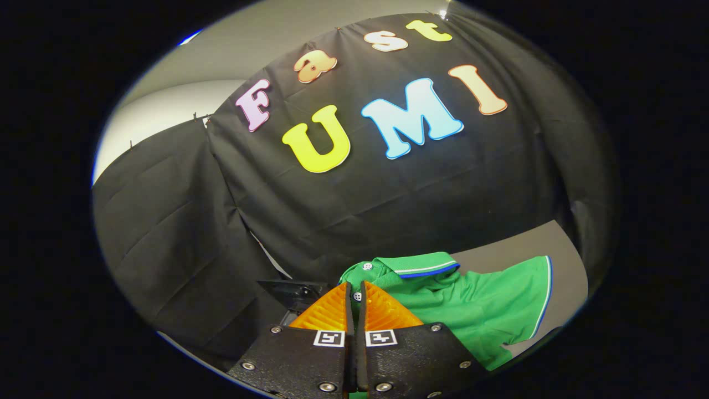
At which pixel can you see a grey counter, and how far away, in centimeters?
(509,246), 26.6 centimeters

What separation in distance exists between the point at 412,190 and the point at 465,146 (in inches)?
12.92

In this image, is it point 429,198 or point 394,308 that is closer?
point 394,308

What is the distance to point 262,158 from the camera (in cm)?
84.8

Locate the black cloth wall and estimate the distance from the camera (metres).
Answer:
(355, 199), 0.844 metres

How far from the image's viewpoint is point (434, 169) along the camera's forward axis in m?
0.70

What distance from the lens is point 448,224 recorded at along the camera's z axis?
0.77 metres

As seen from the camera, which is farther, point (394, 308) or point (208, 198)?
point (208, 198)

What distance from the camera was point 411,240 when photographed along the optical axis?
2.773ft

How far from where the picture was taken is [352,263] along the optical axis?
0.96 meters

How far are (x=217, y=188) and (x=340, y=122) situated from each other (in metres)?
0.82

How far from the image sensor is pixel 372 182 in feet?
2.62

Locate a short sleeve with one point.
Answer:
(534, 293)

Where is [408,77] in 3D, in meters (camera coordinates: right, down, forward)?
(0.208, -0.637, 0.564)

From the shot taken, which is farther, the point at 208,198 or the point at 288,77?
the point at 208,198

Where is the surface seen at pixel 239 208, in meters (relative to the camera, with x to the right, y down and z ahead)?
(-0.704, 0.012, 0.897)

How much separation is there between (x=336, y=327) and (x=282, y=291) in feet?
1.76

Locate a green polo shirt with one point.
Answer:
(476, 308)

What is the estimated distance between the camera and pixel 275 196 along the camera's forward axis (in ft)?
2.97

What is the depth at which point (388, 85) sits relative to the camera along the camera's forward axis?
0.60 meters

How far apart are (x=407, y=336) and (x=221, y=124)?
1363mm
